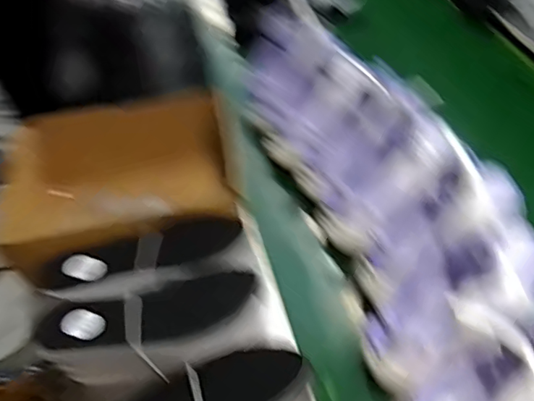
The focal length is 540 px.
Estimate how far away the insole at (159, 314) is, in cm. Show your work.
Edge pixels: (35, 335), (254, 292)
Real size ≈ 22.1 cm
Apparent size = √((254 − 35)² + (335 − 292)²) = 223 px
Distance from the camera = focal length × real size ÷ apparent size = 540 × 22.1 ÷ 223 = 53.5 cm
